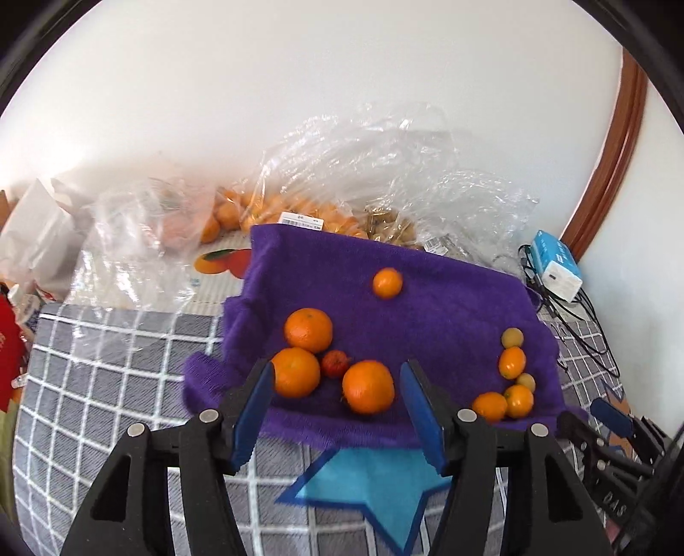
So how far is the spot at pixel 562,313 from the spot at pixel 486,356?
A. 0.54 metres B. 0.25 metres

B.

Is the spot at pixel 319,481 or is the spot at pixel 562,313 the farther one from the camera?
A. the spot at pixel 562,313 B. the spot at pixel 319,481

A.

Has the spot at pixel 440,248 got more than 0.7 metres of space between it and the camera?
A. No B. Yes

A.

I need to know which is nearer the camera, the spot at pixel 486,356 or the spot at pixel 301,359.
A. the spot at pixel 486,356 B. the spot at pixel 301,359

B.

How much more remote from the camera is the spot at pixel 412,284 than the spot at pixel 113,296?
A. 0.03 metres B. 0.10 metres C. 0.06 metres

B.

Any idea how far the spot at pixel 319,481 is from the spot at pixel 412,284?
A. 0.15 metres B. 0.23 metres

B.

